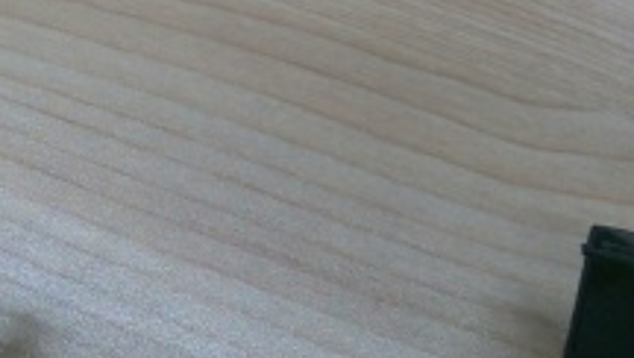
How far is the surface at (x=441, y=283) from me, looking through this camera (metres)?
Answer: 0.108 metres.
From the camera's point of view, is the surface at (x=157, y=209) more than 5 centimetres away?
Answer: Yes.
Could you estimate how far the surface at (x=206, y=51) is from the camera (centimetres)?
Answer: 12.6 centimetres.
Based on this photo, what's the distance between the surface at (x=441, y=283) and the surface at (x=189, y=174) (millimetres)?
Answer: 47 millimetres.
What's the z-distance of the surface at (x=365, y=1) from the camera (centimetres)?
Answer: 13.7 centimetres.
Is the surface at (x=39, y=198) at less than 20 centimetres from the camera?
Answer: Yes.
